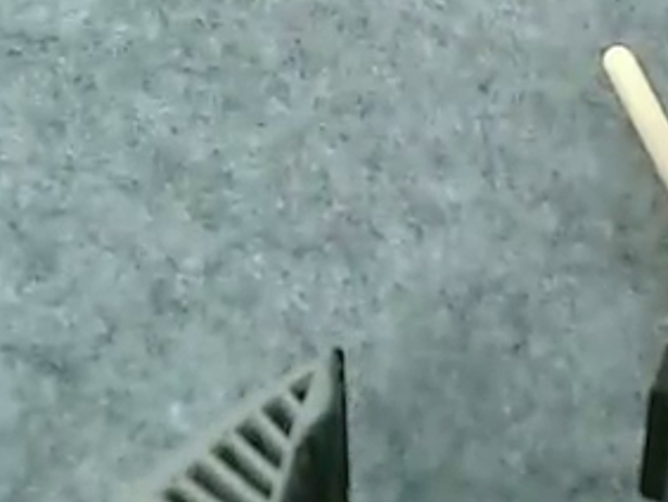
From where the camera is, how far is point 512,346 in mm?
181

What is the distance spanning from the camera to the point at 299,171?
0.187 m

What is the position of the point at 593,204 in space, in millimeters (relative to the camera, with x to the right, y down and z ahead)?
(47, -8, 189)

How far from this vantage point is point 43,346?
0.577 ft

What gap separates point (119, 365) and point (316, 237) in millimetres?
38

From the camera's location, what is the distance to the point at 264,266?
182 mm

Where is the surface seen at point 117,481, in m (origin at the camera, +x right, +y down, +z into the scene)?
(-0.033, 0.036, 0.171)

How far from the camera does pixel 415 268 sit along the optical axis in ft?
0.602

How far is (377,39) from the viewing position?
0.194 meters

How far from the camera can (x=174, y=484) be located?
0.103 metres

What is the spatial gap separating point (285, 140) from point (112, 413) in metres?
0.054

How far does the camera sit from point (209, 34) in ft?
0.630

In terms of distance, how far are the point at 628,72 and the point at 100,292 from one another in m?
0.100

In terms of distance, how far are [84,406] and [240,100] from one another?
57 millimetres

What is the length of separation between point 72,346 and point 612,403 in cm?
9.0

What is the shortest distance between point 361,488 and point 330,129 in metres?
0.062

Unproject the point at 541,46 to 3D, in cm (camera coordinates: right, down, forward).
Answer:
(3.9, -3.8, 19.6)

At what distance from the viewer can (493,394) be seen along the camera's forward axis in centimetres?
17.9
